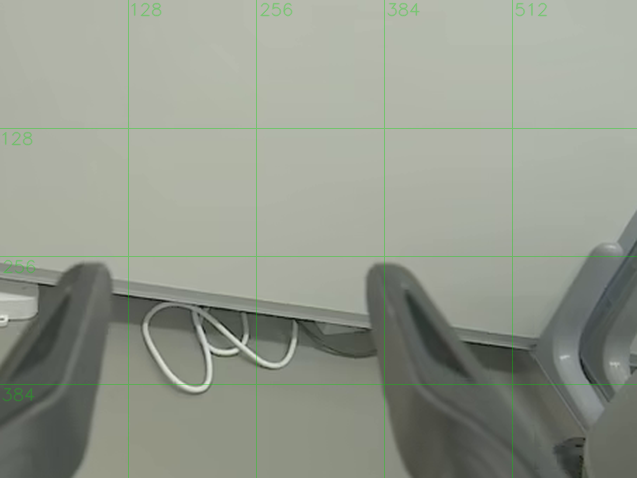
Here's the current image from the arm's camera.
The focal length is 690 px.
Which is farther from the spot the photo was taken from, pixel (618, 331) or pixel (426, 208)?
pixel (618, 331)
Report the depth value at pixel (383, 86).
707 mm
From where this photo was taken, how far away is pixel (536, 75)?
726 mm
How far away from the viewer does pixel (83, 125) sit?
679 mm
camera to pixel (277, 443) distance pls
758 mm
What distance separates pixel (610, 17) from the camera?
702 mm
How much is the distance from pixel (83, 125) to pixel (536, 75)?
467 mm
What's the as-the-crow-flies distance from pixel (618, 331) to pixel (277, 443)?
487 mm
